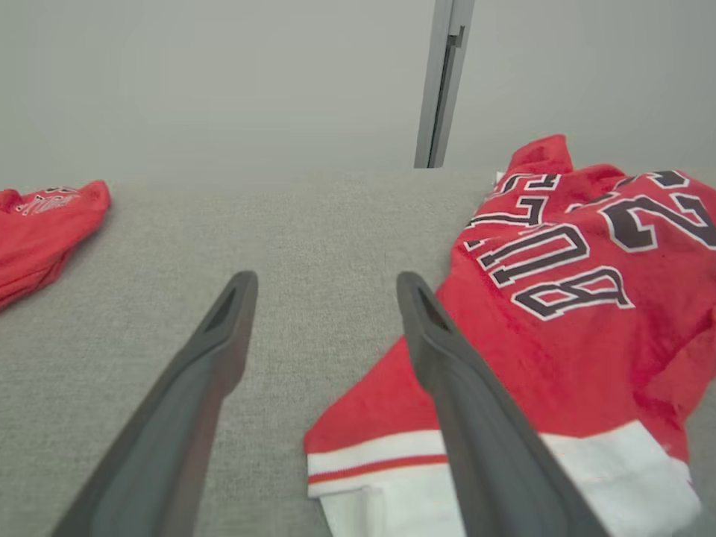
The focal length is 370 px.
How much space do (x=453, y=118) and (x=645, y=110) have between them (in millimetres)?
395

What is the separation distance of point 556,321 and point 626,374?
0.129 feet

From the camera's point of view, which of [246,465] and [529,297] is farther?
[529,297]

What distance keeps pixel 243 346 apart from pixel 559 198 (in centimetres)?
27.2

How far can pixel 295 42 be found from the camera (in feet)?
1.95

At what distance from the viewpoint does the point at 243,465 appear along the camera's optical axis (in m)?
0.16

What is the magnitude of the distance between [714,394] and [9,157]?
997 mm

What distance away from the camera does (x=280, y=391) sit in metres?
0.19

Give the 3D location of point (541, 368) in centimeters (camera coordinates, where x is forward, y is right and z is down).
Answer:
(18.4, 8.9, 4.9)

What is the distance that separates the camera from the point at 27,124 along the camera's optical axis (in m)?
0.60

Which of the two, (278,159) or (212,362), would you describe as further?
(278,159)

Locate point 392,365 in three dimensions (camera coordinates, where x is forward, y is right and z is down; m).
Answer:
(0.188, 0.018, 0.050)

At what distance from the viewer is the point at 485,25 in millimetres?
621

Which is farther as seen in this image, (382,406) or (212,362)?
(382,406)

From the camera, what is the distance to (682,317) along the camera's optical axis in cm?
20.5

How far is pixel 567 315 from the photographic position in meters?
0.20

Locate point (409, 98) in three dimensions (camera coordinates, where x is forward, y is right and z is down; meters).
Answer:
(0.671, 0.096, -0.313)

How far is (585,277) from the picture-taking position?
8.68 inches

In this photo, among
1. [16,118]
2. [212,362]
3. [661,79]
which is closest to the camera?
[212,362]

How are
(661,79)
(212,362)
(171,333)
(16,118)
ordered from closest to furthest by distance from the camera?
(212,362) → (171,333) → (16,118) → (661,79)

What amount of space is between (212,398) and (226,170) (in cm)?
70.5

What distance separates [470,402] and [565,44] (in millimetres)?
804

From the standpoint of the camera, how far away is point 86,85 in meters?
0.58
